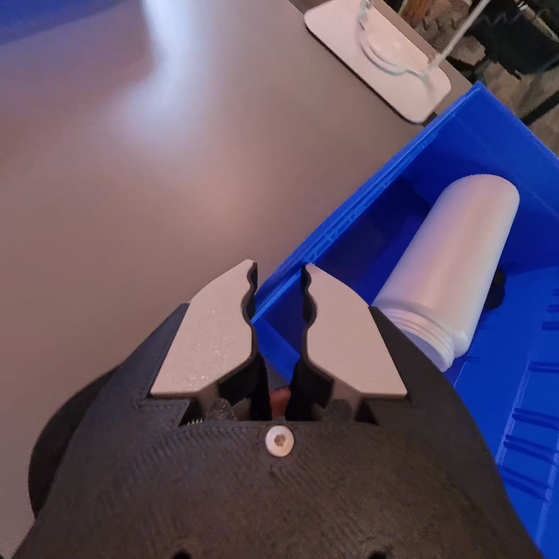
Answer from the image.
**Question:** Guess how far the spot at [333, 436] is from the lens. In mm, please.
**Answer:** 51 mm

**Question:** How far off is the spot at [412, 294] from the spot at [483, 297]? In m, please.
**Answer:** 0.064 m

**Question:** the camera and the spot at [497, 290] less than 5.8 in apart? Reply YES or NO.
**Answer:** NO

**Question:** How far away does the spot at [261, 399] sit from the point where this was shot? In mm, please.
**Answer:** 175 mm

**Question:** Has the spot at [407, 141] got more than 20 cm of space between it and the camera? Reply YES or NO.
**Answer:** YES

